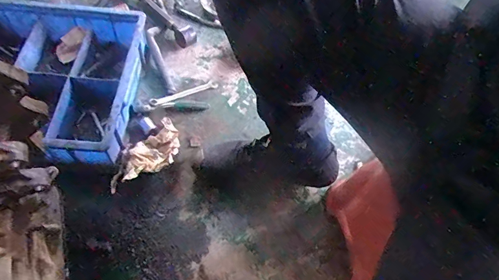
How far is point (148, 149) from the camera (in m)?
0.652
